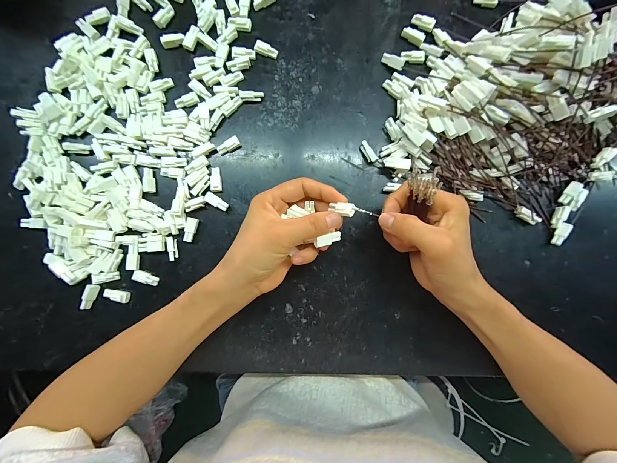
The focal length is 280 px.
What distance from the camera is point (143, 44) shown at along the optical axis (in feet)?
0.992

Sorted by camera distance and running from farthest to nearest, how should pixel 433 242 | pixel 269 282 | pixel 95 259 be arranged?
1. pixel 95 259
2. pixel 269 282
3. pixel 433 242

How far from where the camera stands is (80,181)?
289 mm

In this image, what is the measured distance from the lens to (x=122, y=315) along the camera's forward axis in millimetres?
291

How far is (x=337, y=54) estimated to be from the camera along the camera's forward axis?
31.1 cm

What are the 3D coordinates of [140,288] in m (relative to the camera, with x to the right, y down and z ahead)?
(-0.176, 0.060, 0.292)

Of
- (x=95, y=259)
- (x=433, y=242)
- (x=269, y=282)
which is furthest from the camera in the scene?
(x=95, y=259)

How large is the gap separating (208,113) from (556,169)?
375 mm

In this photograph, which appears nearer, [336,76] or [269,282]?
[269,282]

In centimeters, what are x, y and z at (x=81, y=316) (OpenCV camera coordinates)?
(-23.6, 8.9, 29.0)

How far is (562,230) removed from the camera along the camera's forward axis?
29.6cm

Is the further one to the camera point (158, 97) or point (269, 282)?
point (158, 97)

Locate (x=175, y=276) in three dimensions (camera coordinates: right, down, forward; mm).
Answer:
(-140, 48, 294)

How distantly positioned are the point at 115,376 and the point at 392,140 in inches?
13.81

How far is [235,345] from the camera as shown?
11.49 inches

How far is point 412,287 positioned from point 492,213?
0.121 m

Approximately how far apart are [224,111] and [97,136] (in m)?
0.136

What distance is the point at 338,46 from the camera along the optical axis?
0.311 m

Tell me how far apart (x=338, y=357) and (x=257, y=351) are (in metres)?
0.086

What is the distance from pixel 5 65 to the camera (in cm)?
30.9

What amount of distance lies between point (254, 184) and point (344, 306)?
0.533 ft

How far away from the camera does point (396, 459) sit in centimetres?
23.2
